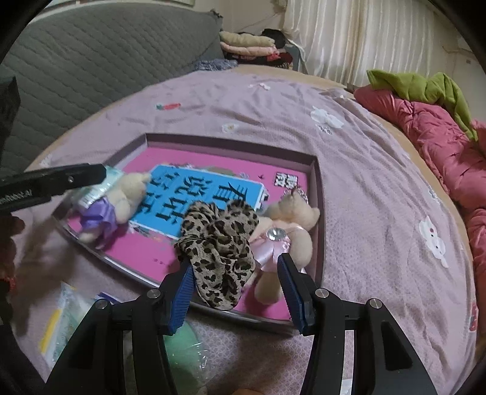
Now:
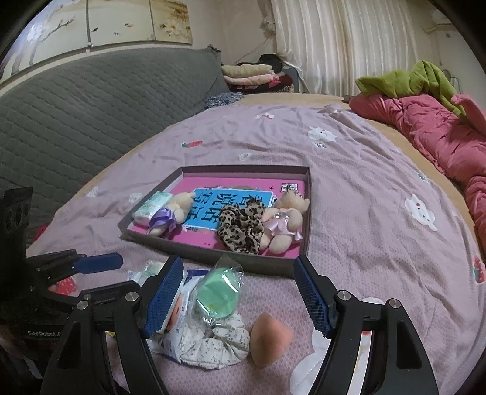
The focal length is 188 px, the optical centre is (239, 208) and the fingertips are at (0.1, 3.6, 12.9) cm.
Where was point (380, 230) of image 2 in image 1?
[396, 261]
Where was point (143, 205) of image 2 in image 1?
[85, 187]
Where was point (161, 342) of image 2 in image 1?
out of view
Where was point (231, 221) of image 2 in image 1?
[202, 234]
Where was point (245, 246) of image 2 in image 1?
[219, 287]
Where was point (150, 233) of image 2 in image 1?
[80, 239]
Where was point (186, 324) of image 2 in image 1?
out of view
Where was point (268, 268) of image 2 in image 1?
[251, 323]
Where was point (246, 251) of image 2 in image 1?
[220, 294]
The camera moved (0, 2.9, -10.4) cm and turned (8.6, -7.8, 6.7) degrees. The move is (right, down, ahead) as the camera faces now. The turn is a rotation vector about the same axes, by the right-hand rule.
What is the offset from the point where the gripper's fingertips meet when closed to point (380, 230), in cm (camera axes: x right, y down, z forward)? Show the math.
Match in image 1: (396, 261)
Lens distortion: too large to triangulate
Depth by eye ≈ 22.3 cm
Right of the camera ≈ 21.1 cm
Down from the camera ≈ 3.3 cm
Offset = (right, down, depth) - fingertips = (21.1, 3.3, 22.3) - (0.1, 3.6, 12.9) = (21.0, -0.3, 9.4) cm
Between the fingers? no
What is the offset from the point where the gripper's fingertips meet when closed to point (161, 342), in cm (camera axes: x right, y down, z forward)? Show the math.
Match in image 1: out of view, so can't triangulate
Depth by eye ≈ 14.3 cm
Right of the camera ≈ -8.0 cm
Down from the camera ≈ 13.7 cm
Offset = (right, down, depth) - fingertips = (-8.0, 13.7, 14.3) - (0.1, 3.6, 12.9) = (-8.1, 10.1, 1.4) cm
Between the fingers? no
